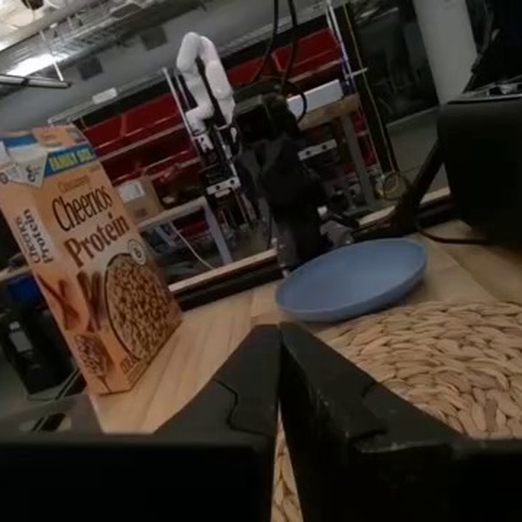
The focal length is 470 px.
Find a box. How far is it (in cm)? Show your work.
Location: (76, 232)
Edge pixels: (25, 132), (144, 369)
Apparent size = √((144 − 25)² + (369 − 132)²) = 265 px
Actual size ≈ 33.3 cm
Distance = focal length × actual size / apparent size = 470 × 33.3 / 265 = 59.1 cm
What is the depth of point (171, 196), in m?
3.213
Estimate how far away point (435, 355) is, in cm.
41.5
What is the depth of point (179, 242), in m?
4.212
